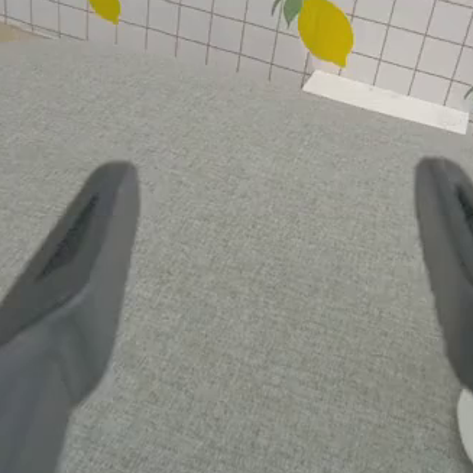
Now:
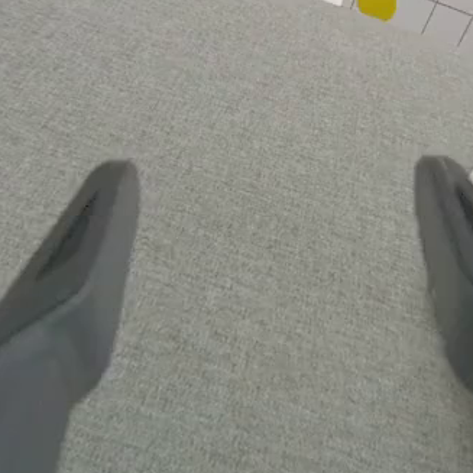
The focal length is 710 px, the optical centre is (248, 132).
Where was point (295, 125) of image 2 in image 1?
hidden
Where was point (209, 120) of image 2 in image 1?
[383, 259]
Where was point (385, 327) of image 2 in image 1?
out of view
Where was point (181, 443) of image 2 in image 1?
out of view
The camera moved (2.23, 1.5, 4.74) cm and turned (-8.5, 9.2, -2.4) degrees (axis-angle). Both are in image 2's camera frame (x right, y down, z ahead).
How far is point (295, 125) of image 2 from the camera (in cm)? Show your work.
Same point in image 1: hidden, so can't triangulate
Depth ~ 29.1 cm
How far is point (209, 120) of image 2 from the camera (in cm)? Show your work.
Same point in image 1: (383, 259)
Lens distortion: small
Without the rotation = (383, 259) rotated by (8.5, -9.2, 2.4) degrees = (263, 154)
Parallax in x = 263 - 209 = 54 px
Pixels from centre = 263 - 248 = 15 px
Depth = (focal length * move right - pixels from centre * move ahead) / parallax = (710 * 2.23 - 15 * 4.74) / 54 = (1583.3 - 71.1) / 54 = 1512.2 / 54 = 28.0 cm
